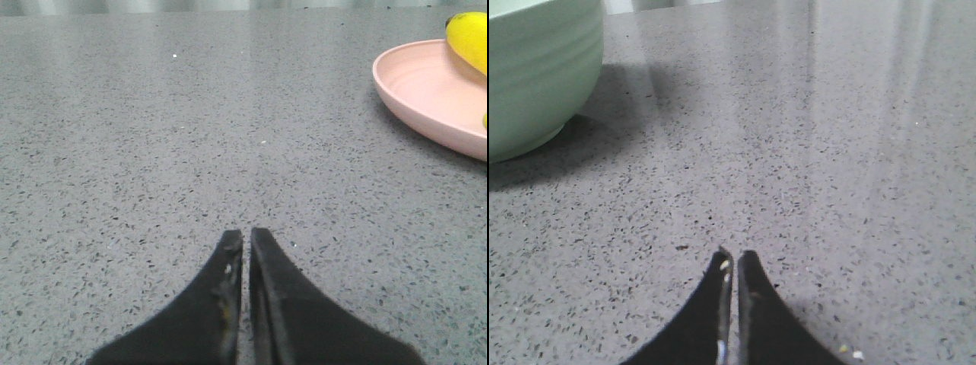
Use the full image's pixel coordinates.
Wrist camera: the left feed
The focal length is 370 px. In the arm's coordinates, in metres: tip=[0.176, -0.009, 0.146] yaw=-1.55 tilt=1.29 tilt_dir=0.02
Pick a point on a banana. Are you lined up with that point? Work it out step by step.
Banana: pixel (468, 39)
Spot straight below the gripper: (238, 345)
Gap right in the picture ≈ 0.187 m
Gap up in the picture ≈ 0.242 m
Picture right, in the arm's axes = (cos(yaw), sin(yaw)) = (cos(-1.55), sin(-1.55)) = (0.021, -1.000)
Picture up, in the arm's axes = (-sin(yaw), cos(yaw)) = (1.000, 0.021)
Move = gap right × picture right + gap up × picture up = 0.187 × (0.021, -1.000) + 0.242 × (1.000, 0.021) = (0.246, -0.182) m
Goal = tip + move = (0.176, -0.009) + (0.246, -0.182) = (0.422, -0.191) m
Distance to move = √(0.246² + (-0.182)²) = 0.306 m
Lined up (within 0.02 m)? 0.306 ≥ 0.02, so no
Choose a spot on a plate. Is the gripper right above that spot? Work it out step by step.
Plate: pixel (426, 91)
Spot straight below the gripper: (238, 345)
Gap right in the picture ≈ 0.157 m
Gap up in the picture ≈ 0.221 m
Picture right, in the arm's axes = (cos(yaw), sin(yaw)) = (cos(-1.55), sin(-1.55)) = (0.021, -1.000)
Picture up, in the arm's axes = (-sin(yaw), cos(yaw)) = (1.000, 0.021)
Move = gap right × picture right + gap up × picture up = 0.157 × (0.021, -1.000) + 0.221 × (1.000, 0.021) = (0.224, -0.152) m
Goal = tip + move = (0.176, -0.009) + (0.224, -0.152) = (0.400, -0.161) m
Distance to move = √(0.224² + (-0.152)²) = 0.271 m
Lined up (within 0.02 m)? 0.271 ≥ 0.02, so no
